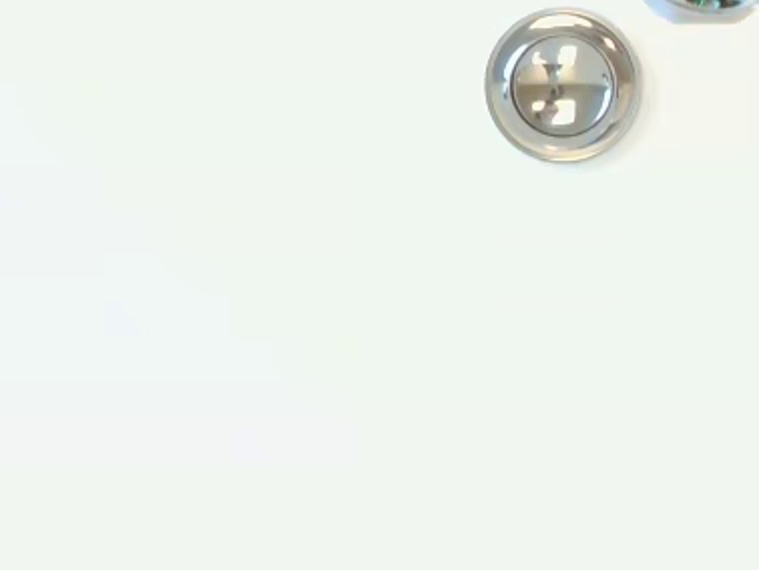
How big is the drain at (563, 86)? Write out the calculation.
True span ~ 5.8 cm
Edges: (484, 86), (637, 86)
Span in pixels = 637 - 484 = 153 px
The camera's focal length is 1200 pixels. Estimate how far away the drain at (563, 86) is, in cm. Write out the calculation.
Depth = focal length * true span / span in pixels = 1200 * 5.8 / 153 = 45.5 cm
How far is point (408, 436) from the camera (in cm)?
46.5
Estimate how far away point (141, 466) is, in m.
0.476
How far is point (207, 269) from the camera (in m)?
0.478
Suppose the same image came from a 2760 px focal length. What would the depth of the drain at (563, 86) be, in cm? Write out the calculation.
Depth = focal length * true span / span in pixels = 2760 * 5.8 / 153 = 104.6 cm
